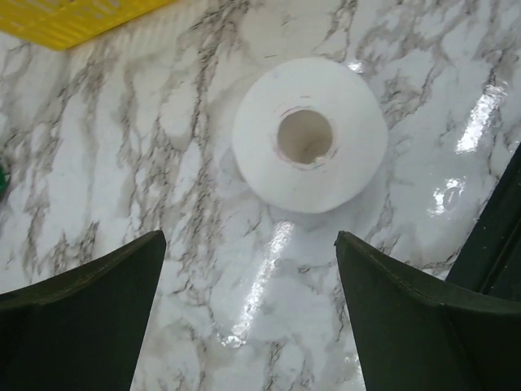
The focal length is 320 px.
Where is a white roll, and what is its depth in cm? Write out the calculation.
Location: (310, 140)
Endpoints: (245, 178), (371, 94)
Size in pixels = √((371 - 245)² + (178 - 94)²) = 151 px
Real size ≈ 10.3 cm
Distance from the camera = focal length × real size / size in pixels = 320 × 10.3 / 151 = 21.8 cm
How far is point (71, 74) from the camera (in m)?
0.413
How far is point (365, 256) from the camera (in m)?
0.111
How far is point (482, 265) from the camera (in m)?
0.298
